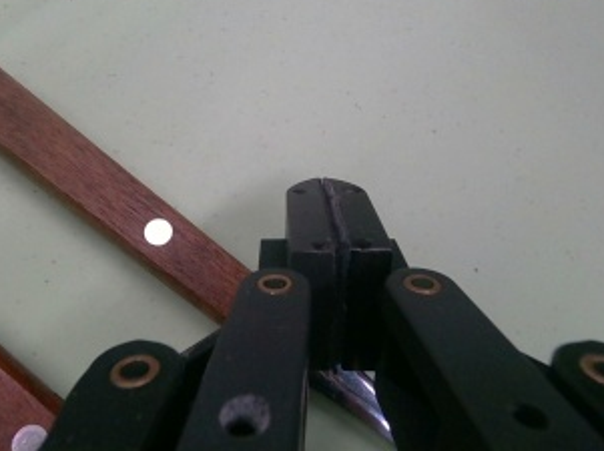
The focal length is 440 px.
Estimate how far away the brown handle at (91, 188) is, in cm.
9.4
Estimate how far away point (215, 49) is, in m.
0.128
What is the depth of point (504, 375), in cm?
5.0
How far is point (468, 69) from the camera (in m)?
0.146
